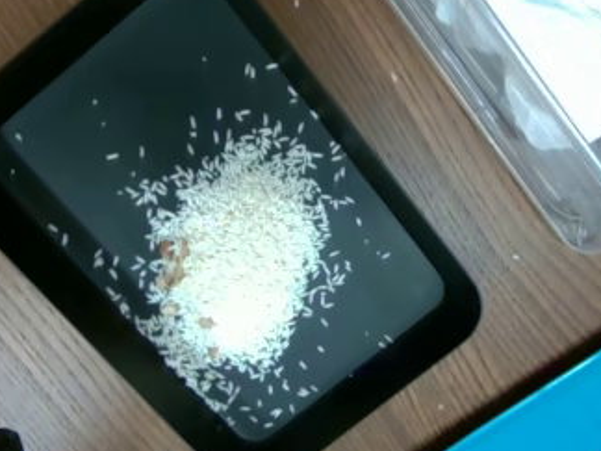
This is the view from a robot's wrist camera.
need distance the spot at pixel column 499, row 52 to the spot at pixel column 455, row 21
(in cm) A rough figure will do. Approx. 3 centimetres
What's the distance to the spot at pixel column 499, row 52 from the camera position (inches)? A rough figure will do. Approx. 12 inches
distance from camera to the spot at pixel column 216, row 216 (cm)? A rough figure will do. Approx. 36 centimetres
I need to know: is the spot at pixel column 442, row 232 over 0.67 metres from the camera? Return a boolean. False
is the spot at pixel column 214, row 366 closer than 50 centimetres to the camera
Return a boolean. True
